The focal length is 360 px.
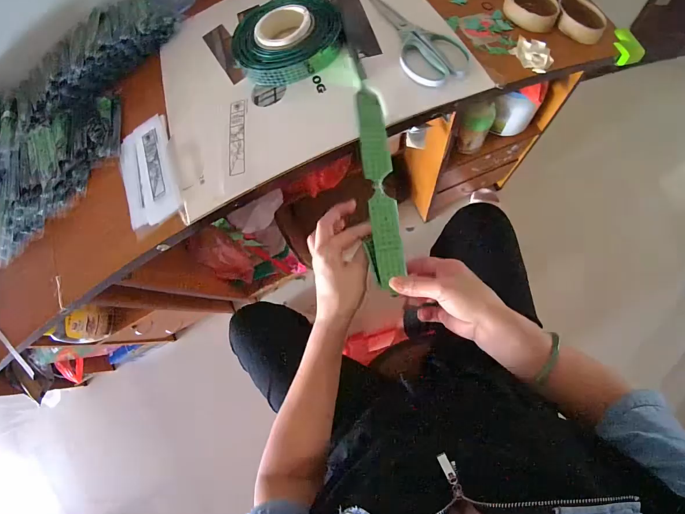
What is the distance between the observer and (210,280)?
0.93m

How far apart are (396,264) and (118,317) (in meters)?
0.73

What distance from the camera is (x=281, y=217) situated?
2.833 feet

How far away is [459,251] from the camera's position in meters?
0.56

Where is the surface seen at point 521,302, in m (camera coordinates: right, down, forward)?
(0.277, 0.071, 0.498)

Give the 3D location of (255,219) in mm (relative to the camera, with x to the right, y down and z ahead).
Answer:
(-210, -89, 835)

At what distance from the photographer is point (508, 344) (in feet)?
1.04

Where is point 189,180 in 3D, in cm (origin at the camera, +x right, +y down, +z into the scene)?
(-19.0, -9.3, 40.1)

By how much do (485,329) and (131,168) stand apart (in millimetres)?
488

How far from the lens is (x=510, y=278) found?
501 millimetres

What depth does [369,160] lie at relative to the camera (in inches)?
14.82

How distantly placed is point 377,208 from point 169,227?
25.2 cm

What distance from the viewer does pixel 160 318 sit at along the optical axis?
89.4 cm

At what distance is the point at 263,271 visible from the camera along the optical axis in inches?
41.95

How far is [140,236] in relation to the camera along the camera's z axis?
0.40m
